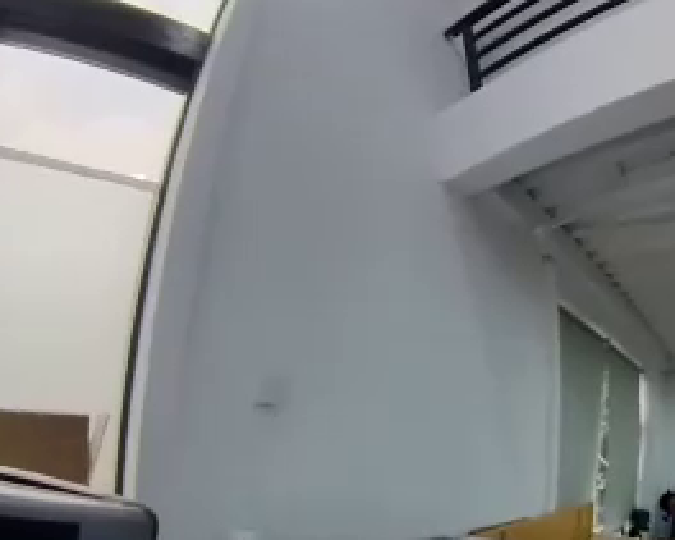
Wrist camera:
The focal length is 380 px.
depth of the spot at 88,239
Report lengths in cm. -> About 117.9 centimetres.
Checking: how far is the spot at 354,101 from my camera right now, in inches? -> About 66.2 inches.
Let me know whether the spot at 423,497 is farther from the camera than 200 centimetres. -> No.
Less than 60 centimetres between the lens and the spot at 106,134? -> No.
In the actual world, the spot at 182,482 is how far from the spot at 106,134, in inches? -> About 48.1 inches.
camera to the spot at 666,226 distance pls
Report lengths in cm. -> About 222.6 centimetres.
